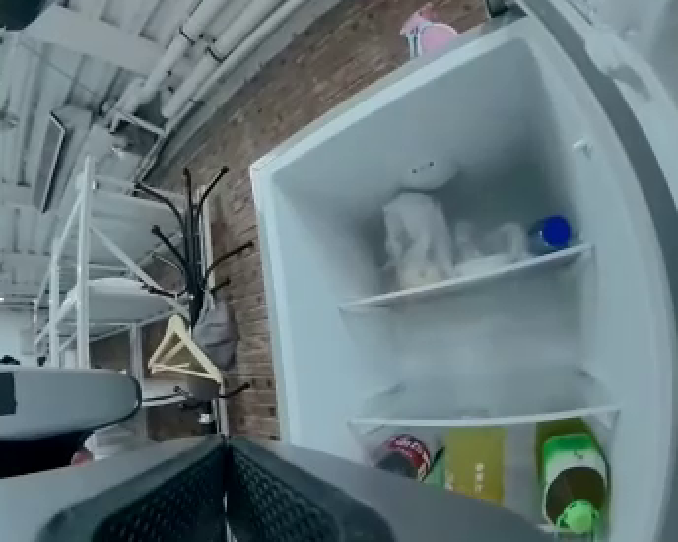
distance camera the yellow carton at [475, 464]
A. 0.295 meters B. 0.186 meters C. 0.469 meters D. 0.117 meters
C.

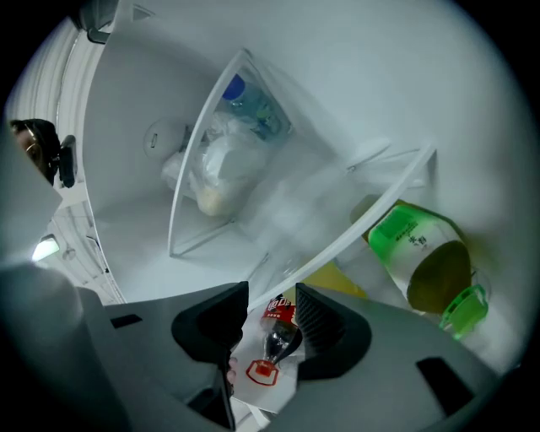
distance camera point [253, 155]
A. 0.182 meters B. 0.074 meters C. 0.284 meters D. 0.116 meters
C.

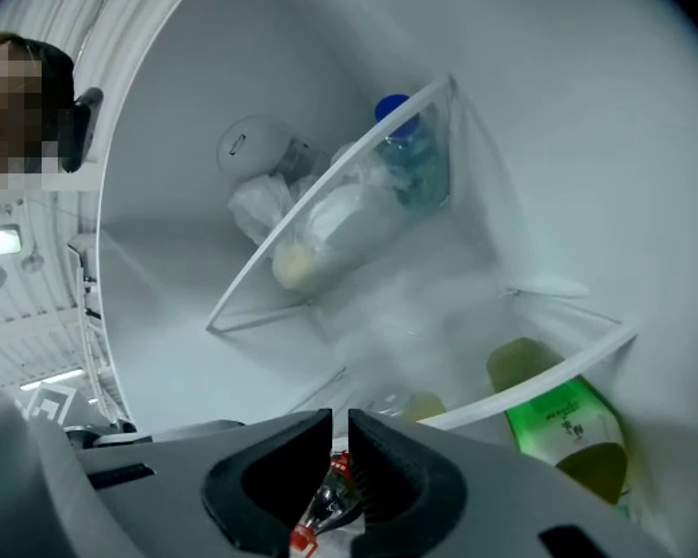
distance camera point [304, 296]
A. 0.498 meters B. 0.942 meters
A.

